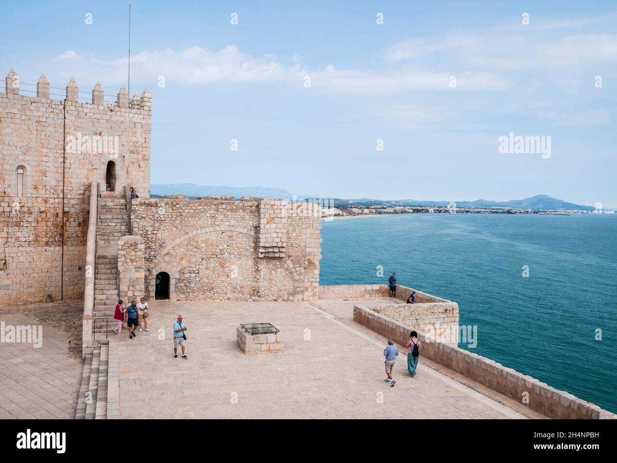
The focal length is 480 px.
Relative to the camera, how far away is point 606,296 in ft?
167

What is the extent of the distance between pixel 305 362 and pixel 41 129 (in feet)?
55.4

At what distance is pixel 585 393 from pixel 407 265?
47.0m

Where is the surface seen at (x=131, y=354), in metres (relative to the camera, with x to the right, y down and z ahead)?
(-5.28, 3.69, 14.27)

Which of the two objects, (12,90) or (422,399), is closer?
(422,399)

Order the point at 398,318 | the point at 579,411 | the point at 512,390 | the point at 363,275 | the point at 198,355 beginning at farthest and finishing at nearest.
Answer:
the point at 363,275, the point at 398,318, the point at 198,355, the point at 512,390, the point at 579,411

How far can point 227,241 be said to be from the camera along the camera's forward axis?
21.9 metres

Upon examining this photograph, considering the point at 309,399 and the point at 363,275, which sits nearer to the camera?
the point at 309,399

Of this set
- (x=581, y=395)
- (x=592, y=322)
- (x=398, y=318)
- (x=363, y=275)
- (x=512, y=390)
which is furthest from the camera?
(x=363, y=275)

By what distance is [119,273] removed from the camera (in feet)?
58.3

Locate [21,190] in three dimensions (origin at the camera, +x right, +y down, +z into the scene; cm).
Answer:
(-1325, -188, 2200)

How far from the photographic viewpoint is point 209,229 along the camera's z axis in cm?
2170

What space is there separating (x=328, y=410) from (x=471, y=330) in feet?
95.7

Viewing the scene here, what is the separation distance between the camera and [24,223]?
22.0 metres

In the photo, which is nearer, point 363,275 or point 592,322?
point 592,322

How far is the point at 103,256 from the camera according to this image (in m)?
19.3

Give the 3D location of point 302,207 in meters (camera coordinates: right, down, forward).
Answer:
(-0.30, -1.14, 22.84)

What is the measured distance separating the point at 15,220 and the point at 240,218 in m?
10.2

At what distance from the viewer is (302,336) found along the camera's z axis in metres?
17.0

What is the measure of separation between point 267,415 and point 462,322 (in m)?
32.4

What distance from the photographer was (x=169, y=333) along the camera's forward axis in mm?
16555

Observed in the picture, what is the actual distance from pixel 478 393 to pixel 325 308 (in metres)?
10.5
